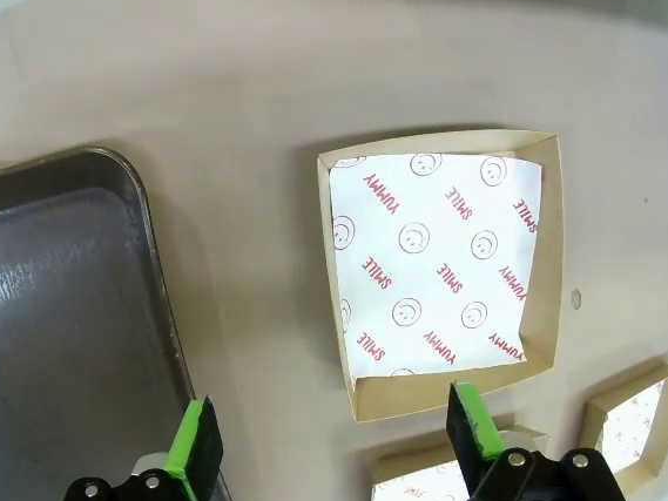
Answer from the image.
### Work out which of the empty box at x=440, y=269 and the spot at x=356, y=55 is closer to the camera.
The spot at x=356, y=55

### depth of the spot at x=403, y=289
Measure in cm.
23.8 centimetres

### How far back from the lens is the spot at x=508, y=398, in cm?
27.0 centimetres

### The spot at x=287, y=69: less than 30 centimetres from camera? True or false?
True

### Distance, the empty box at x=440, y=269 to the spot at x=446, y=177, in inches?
2.1 inches

